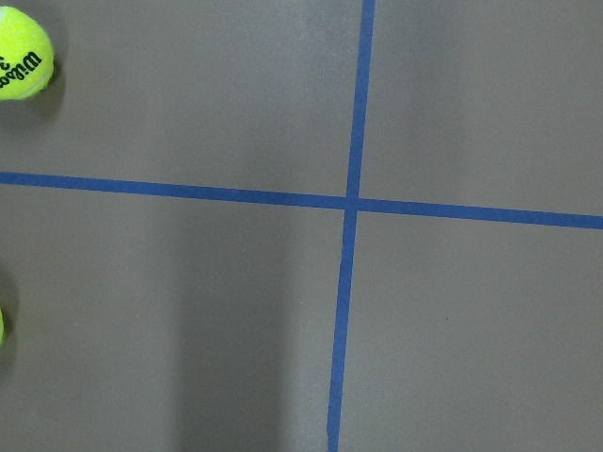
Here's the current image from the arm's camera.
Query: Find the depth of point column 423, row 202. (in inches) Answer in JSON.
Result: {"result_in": 13.7}
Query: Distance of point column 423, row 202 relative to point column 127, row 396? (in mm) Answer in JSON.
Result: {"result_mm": 289}
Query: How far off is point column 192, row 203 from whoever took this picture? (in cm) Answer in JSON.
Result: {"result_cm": 35.7}
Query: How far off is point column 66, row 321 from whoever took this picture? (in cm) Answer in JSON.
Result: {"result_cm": 36.2}
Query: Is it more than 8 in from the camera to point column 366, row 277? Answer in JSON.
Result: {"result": true}
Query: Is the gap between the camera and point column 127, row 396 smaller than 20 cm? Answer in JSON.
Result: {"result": false}
